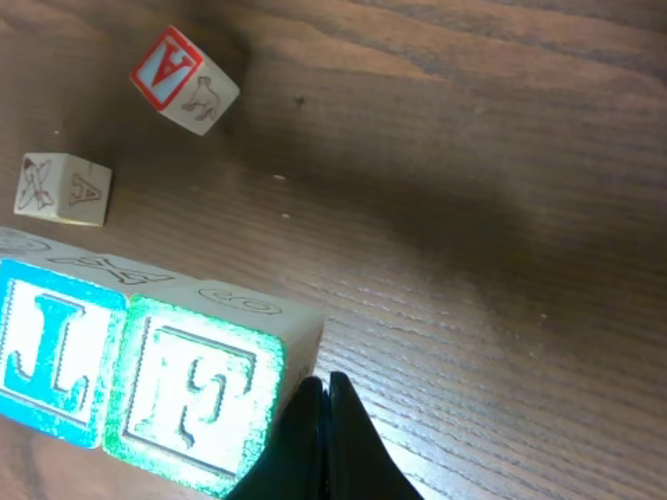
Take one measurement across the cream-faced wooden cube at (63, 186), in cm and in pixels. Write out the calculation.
Physical span: about 3.2 cm
Edges: (57, 221), (69, 154)
Apparent span = sqrt((69 - 57)^2 + (221 - 154)^2) = 68 px
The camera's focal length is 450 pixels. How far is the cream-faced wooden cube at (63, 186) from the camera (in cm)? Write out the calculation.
Distance from the camera = focal length * physical span / apparent span = 450 * 3.2 / 68 = 21.2 cm
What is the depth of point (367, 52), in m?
0.190
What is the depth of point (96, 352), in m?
0.082
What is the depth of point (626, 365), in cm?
14.4
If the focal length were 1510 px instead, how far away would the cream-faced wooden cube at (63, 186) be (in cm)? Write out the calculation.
Distance from the camera = focal length * physical span / apparent span = 1510 * 3.2 / 68 = 71.1 cm
